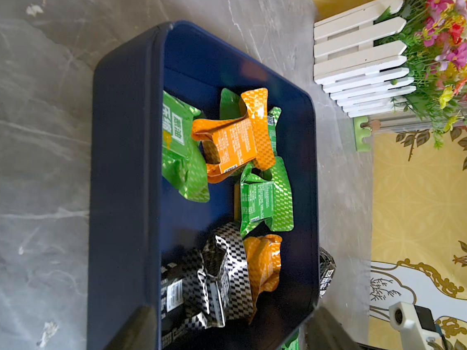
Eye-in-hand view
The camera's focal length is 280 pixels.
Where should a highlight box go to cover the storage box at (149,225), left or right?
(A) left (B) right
(A) left
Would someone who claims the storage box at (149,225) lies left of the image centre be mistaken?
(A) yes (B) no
(B) no
